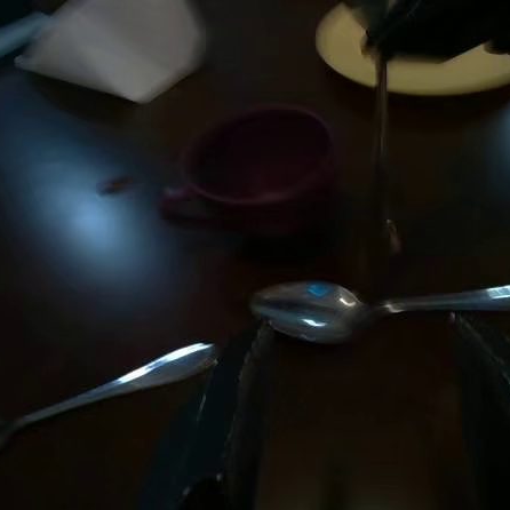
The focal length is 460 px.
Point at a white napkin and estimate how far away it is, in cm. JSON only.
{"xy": [121, 40], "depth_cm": 43.5}
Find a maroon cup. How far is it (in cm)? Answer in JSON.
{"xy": [259, 159], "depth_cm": 31.2}
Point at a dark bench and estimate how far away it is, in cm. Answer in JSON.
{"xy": [53, 230], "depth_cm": 34.3}
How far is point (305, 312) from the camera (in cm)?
24.8
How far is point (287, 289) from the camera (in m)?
0.261
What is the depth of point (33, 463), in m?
0.228
